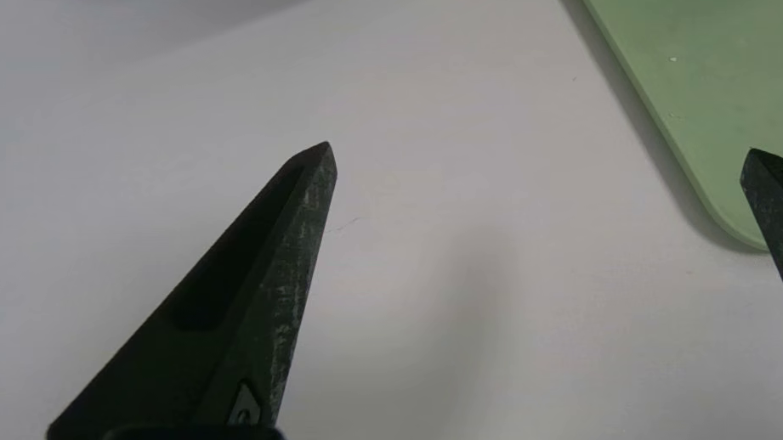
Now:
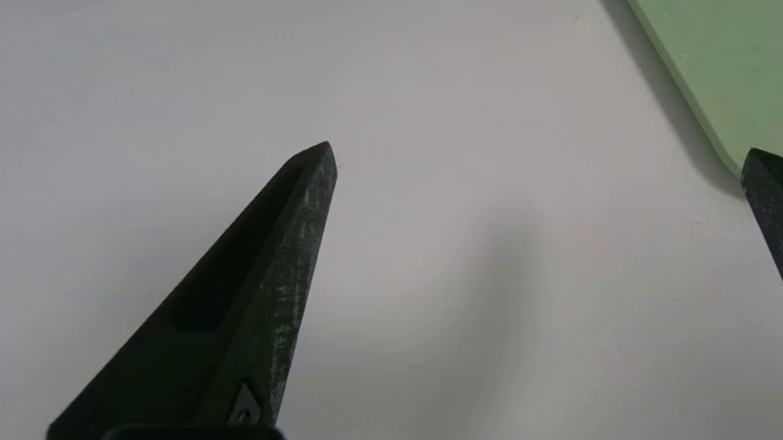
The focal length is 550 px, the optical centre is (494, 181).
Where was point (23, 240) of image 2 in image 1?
[57, 288]
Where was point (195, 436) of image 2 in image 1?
on the gripper
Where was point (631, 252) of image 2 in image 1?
[626, 301]
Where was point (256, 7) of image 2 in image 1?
[276, 68]
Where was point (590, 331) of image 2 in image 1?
[588, 376]
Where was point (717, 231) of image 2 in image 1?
[707, 281]
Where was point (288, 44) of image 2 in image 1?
[306, 103]
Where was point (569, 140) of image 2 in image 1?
[567, 194]
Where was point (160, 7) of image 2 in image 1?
[187, 68]
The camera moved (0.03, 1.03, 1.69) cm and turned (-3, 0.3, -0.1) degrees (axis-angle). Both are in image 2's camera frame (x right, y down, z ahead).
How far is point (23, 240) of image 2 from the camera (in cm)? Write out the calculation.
In image 1: (57, 288)
Lens distortion: small
Corrected for the turn = (57, 288) rotated by (3, -0.3, 0.1) degrees = (56, 258)
Parallax in x = 56 - 23 = 33 px
Pixels from centre = 56 - 494 = -438 px
Depth = (focal length · move right - pixels from centre · move ahead) / parallax = (550 · 0.03 - (-438) · 1.69) / 33 = (16.5 - (-740.22)) / 33 = 756.72 / 33 = 22.9 cm
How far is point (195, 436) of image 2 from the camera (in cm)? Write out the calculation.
In image 1: it moves with the camera, so can't triangulate
Depth by eye ≈ 5.8 cm
